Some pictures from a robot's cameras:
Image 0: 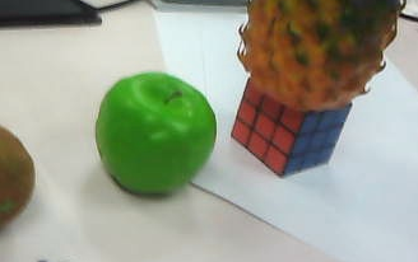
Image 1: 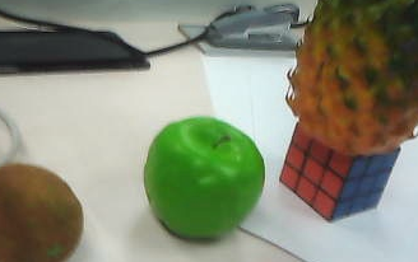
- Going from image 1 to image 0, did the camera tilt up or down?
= down
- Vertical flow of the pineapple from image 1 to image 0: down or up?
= up
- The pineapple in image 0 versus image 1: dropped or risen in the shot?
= risen
